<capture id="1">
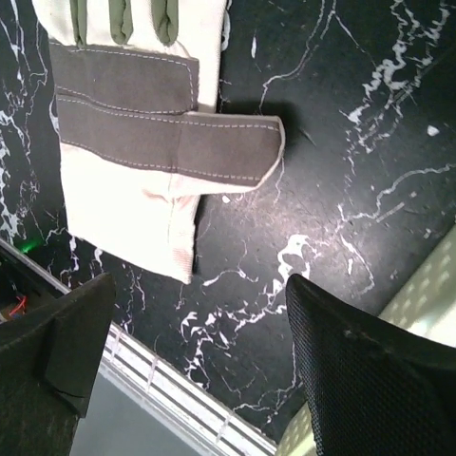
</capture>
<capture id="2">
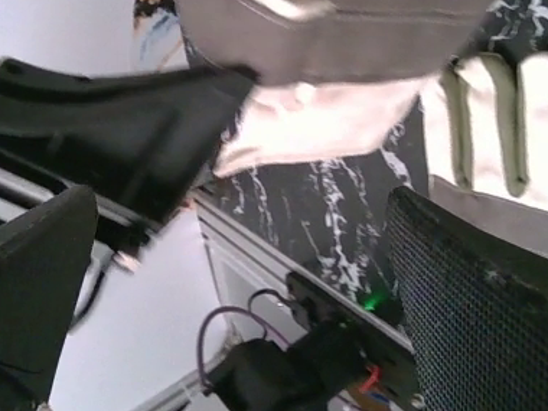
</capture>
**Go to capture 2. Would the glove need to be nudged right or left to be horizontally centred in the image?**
Left.

